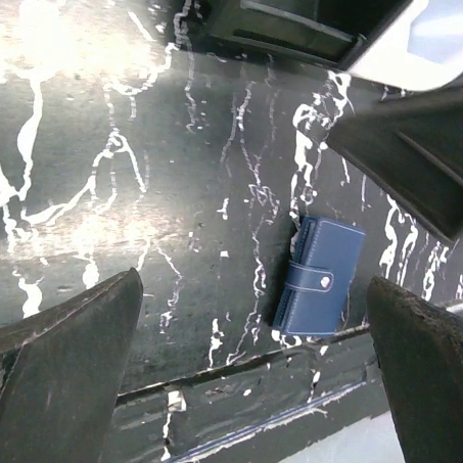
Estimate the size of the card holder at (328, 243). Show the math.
True size ≈ 10.1 cm
Opposite edges: (303, 334), (335, 221)
Apparent size = √((335 - 303)² + (334 - 221)²) = 117 px
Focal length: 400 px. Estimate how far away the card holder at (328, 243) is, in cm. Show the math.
Distance = focal length · true size / apparent size = 400 · 10.1 / 117 = 34.5 cm
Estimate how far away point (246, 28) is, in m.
0.223
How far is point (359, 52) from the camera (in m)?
0.264
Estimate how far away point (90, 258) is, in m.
0.241
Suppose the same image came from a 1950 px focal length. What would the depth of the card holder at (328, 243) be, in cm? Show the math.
Distance = focal length · true size / apparent size = 1950 · 10.1 / 117 = 168.3 cm
